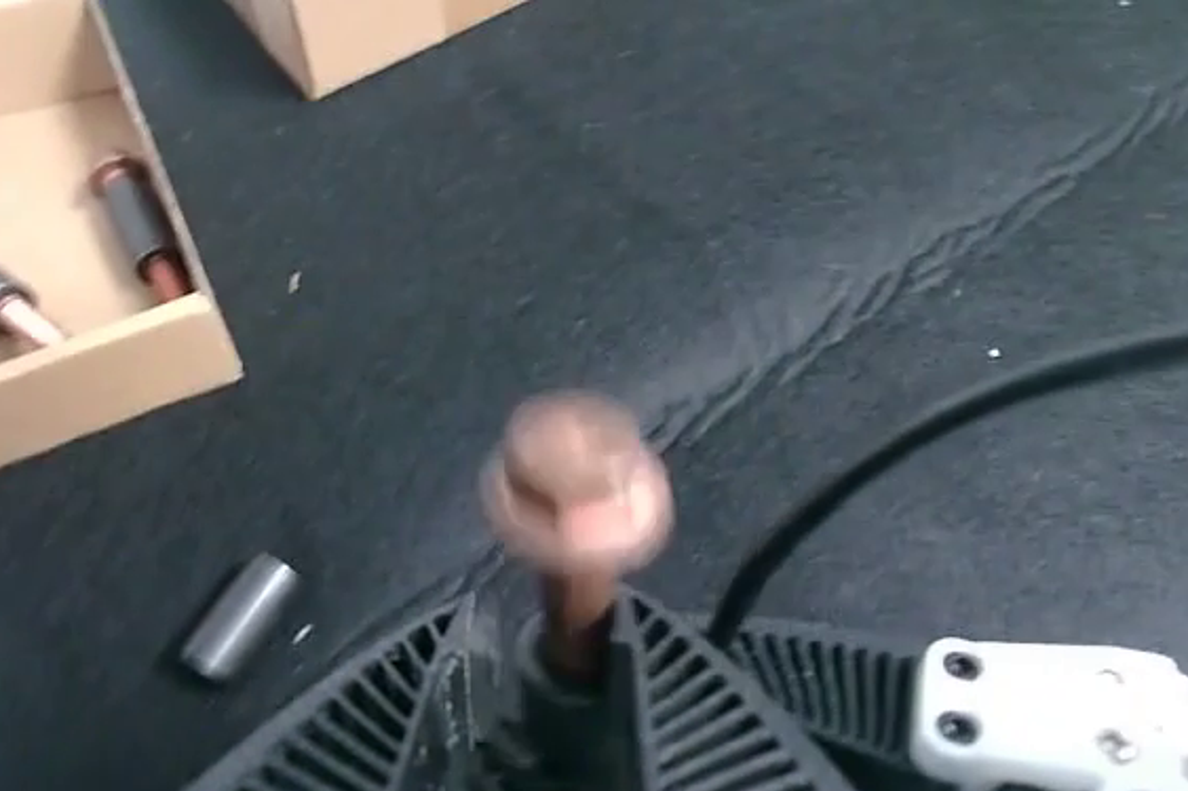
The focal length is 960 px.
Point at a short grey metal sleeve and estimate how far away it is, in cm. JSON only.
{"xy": [231, 631], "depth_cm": 24.8}
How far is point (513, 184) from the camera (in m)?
0.324
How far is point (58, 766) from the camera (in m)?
0.238
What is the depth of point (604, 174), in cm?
32.8
